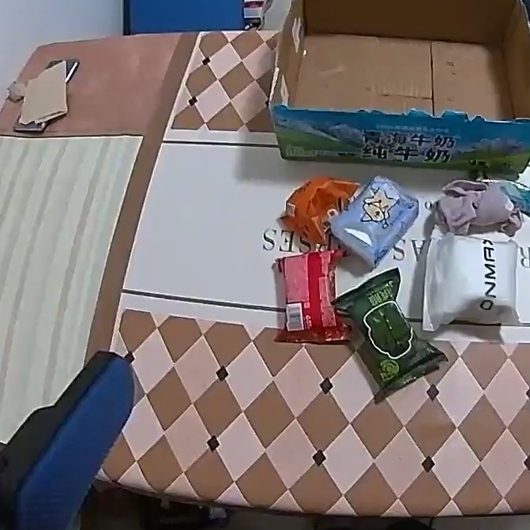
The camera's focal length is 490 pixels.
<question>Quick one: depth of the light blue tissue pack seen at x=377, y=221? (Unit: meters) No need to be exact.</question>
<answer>Around 0.57 m</answer>
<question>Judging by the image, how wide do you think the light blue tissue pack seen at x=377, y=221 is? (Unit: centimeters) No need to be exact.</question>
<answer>Around 7 cm</answer>
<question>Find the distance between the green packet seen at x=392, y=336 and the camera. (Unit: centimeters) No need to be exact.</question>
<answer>Around 50 cm</answer>
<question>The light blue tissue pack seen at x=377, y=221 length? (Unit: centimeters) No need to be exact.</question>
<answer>Around 10 cm</answer>
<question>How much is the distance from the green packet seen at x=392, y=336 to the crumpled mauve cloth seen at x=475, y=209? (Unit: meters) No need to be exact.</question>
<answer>Around 0.18 m</answer>
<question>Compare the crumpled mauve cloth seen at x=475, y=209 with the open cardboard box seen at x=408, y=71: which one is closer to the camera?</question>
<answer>The crumpled mauve cloth</answer>
